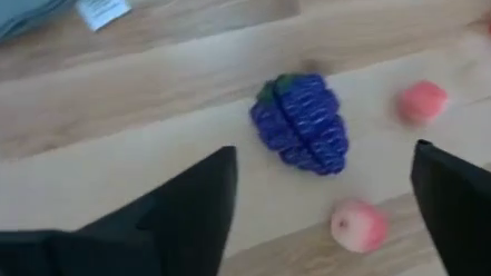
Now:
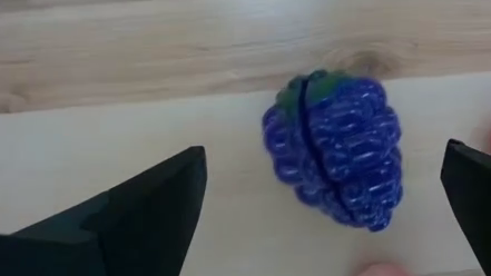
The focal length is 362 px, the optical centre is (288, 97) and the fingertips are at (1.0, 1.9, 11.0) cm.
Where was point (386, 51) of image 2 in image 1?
[321, 57]
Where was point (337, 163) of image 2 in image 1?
[305, 126]
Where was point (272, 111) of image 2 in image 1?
[255, 106]
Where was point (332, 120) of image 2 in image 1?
[296, 101]
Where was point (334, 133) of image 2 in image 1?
[300, 109]
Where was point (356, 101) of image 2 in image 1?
[309, 87]
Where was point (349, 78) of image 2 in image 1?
[302, 75]
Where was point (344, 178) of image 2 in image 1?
[311, 136]
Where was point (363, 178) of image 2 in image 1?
[322, 135]
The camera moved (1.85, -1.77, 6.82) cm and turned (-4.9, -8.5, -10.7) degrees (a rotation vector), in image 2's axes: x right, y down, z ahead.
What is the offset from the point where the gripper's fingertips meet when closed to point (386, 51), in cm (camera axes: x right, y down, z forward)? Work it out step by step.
Match in image 1: (321, 57)
Lens distortion: small
Corrected for the turn = (321, 57) rotated by (4.9, 8.5, 10.7) degrees = (387, 36)
Parallax in y = 36 - 51 = -15 px
Pixels from centre = 36 - 97 = -61 px
Depth = (focal length * move down - pixels from centre * move ahead) / parallax = (362 * (-1.77) - (-61) * 6.82) / (-15) = (-640.74 - (-416.02)) / (-15) = -224.72 / (-15) = 15.0 cm
Right of the camera = (x - centre x) * depth / focal length = (386 - 288) * 15.0 / 362 = 4.1 cm
Down from the camera = (y - centre y) * depth / focal length = (51 - 97) * 15.0 / 362 = -1.9 cm
Offset = (right, down, depth) - fingertips = (4.1, -1.9, 15.0) - (1.0, 1.9, 11.0) = (3.1, -3.8, 4.0) cm
Between the fingers? no
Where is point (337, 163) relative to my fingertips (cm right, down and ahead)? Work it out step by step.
Match in image 1: (305, 126)
Lens distortion: small
Corrected for the turn = (305, 126) rotated by (4.9, 8.5, 10.7) degrees = (356, 103)
Parallax in y = 103 - 163 = -60 px
Pixels from centre = 103 - 97 = 6 px
Depth = (focal length * move down - pixels from centre * move ahead) / parallax = (362 * (-1.77) - 6 * 6.82) / (-60) = (-640.74 - 40.92) / (-60) = -681.66 / (-60) = 11.4 cm
Right of the camera = (x - centre x) * depth / focal length = (337 - 288) * 11.4 / 362 = 1.5 cm
Down from the camera = (y - centre y) * depth / focal length = (163 - 97) * 11.4 / 362 = 2.1 cm
Offset = (right, down, depth) - fingertips = (1.5, 2.1, 11.4) - (1.0, 1.9, 11.0) = (0.5, 0.2, 0.4) cm
Between the fingers? yes
